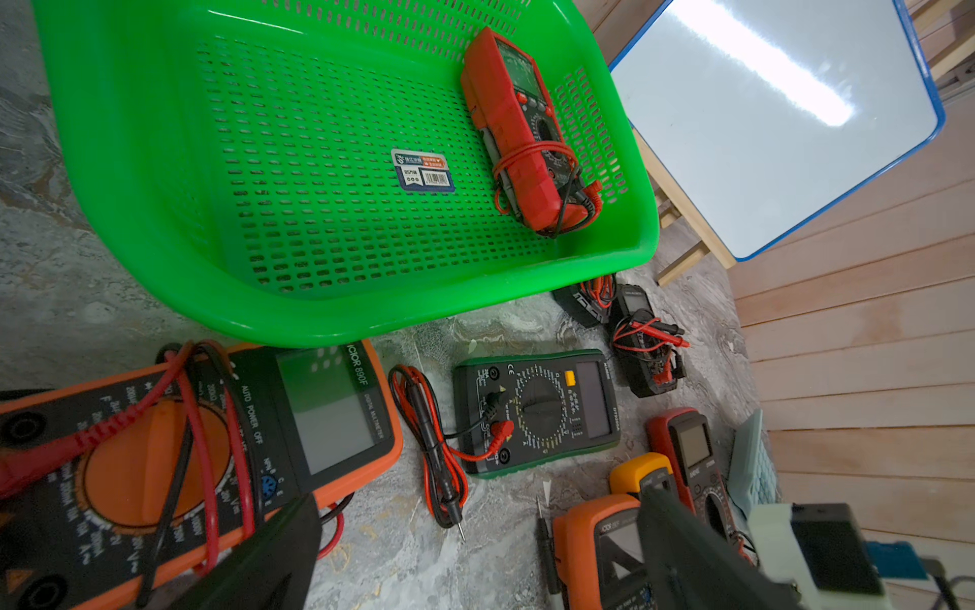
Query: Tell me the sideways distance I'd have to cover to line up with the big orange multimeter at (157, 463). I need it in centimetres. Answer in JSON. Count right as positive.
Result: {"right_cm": -11.8}
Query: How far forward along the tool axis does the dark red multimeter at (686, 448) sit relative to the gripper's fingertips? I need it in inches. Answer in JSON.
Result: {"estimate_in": 7.7}
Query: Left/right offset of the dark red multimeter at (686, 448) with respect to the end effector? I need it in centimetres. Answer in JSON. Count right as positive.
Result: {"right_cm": 21.6}
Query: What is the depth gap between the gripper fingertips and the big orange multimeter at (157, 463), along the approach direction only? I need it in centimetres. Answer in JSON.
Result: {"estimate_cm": 2.6}
